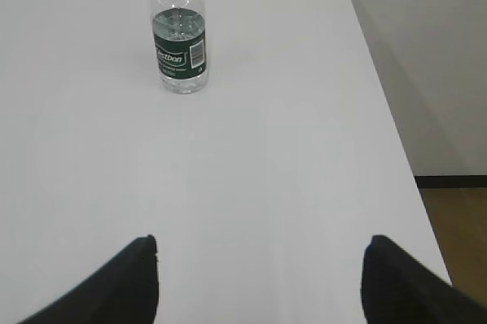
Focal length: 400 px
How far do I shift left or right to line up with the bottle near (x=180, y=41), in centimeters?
Close to 7 centimeters left.
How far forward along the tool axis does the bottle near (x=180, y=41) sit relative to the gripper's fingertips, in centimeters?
The bottle near (x=180, y=41): 33 centimeters.
